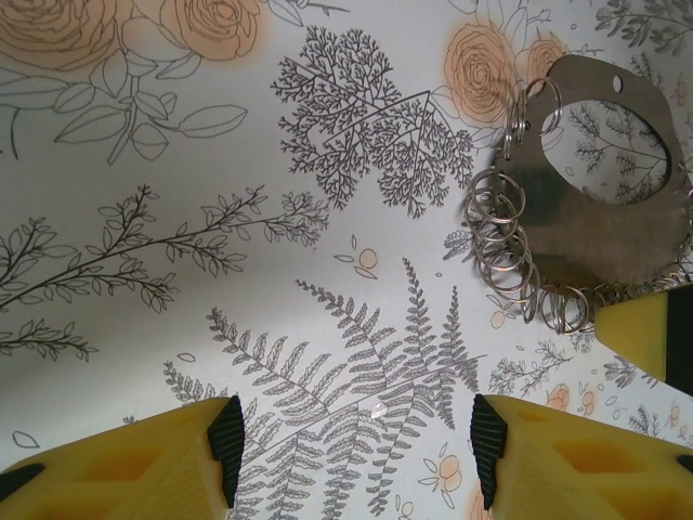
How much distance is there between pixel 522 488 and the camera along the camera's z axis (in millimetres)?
68

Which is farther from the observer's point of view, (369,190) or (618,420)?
(618,420)

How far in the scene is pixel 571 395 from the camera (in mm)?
218

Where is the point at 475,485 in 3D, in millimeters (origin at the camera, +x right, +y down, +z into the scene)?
(57, 102, 189)

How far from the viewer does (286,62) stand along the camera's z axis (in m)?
0.132

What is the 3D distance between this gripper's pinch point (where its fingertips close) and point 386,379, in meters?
0.069

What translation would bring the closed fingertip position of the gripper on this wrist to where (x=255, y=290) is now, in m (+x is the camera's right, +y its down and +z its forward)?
(-0.032, -0.025, 0.040)

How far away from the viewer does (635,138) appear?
22.7cm

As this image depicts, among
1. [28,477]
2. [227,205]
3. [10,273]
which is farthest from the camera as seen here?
[227,205]

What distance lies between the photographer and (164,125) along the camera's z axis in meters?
0.117

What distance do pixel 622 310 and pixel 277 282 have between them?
0.485ft

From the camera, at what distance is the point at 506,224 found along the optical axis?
184 millimetres

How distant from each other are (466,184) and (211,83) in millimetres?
103

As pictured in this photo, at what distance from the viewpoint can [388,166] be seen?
0.504 ft

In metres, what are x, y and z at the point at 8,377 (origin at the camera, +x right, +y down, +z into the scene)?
(-0.086, 0.029, 0.105)

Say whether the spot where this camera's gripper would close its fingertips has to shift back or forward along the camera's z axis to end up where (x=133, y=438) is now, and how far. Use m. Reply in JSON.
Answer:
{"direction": "back", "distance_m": 0.021}

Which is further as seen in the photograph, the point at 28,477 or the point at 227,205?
the point at 227,205

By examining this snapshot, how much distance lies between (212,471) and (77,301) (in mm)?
64

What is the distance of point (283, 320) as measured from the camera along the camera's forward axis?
0.139 meters

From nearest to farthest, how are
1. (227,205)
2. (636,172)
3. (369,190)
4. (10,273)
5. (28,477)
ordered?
1. (28,477)
2. (10,273)
3. (227,205)
4. (369,190)
5. (636,172)

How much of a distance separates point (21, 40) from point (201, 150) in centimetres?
4.7

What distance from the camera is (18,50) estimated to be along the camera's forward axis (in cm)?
10.1

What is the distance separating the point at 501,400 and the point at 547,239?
13.5cm

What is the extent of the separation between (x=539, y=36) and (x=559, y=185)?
0.067 metres

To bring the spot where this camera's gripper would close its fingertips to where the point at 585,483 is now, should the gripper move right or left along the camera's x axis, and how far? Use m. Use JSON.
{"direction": "right", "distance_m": 0.031}

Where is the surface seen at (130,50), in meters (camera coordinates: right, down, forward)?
(-0.059, -0.056, 0.112)

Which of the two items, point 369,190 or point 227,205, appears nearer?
point 227,205
